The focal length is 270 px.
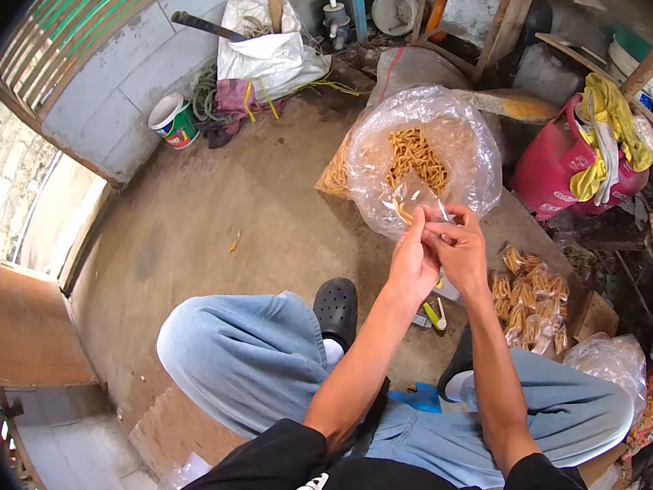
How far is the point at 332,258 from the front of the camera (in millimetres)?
783

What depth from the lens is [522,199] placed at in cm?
68.8

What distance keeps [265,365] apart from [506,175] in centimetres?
85.7

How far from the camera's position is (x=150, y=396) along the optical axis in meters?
0.758

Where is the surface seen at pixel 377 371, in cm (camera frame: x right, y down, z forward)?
(6.6, 17.2, 33.7)

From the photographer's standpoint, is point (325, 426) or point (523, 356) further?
point (523, 356)

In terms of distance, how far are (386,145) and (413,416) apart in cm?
56.8

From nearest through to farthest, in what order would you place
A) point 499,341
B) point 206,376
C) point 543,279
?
point 206,376 < point 499,341 < point 543,279

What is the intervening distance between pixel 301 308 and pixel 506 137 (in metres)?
0.778

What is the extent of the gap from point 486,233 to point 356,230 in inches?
15.50

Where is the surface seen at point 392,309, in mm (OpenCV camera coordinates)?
(87, 85, 345)

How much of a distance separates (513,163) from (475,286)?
1.992ft

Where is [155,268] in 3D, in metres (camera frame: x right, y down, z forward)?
(-0.672, 0.085, 0.896)

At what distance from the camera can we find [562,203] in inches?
21.00

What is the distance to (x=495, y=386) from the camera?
292mm

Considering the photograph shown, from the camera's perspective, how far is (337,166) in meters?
0.711

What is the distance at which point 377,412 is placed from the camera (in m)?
0.406

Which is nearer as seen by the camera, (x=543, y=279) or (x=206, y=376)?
(x=206, y=376)

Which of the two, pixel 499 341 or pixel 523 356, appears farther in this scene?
pixel 523 356

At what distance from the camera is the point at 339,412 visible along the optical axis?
0.316 metres

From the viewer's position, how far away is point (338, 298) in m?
0.677

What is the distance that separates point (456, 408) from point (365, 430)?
1.326 feet

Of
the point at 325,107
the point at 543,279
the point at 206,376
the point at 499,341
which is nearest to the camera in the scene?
the point at 206,376
